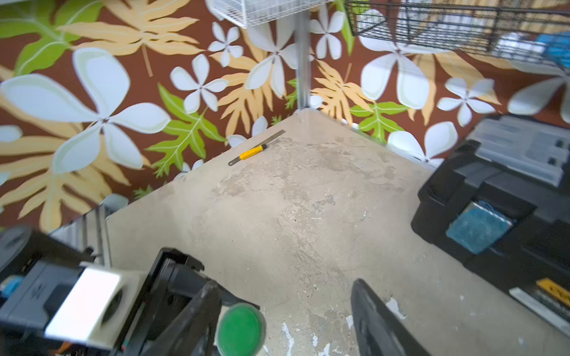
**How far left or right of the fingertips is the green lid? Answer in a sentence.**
Seen from the wrist camera, the green lid is offset from the fingertips by 31 mm left.

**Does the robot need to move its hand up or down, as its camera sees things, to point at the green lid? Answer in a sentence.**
In the gripper's camera frame, the direction toward the green lid is down.

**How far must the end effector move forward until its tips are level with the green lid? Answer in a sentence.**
The green lid lies ahead of the gripper tips, along the gripper axis, by 22 mm.

